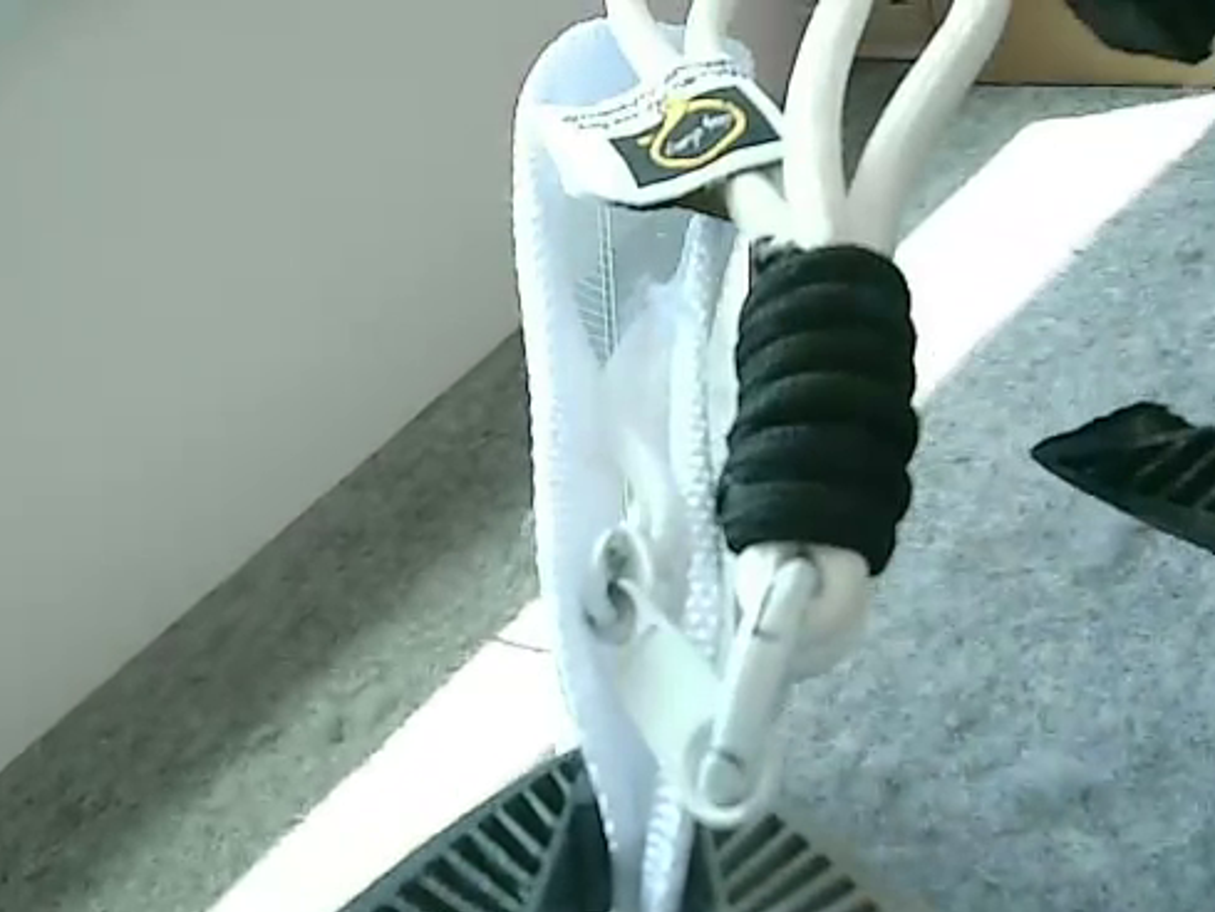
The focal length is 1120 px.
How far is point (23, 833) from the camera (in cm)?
42.7
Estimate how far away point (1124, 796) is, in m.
0.27
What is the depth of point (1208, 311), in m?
0.36
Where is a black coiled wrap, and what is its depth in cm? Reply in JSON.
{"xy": [824, 432], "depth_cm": 9.8}
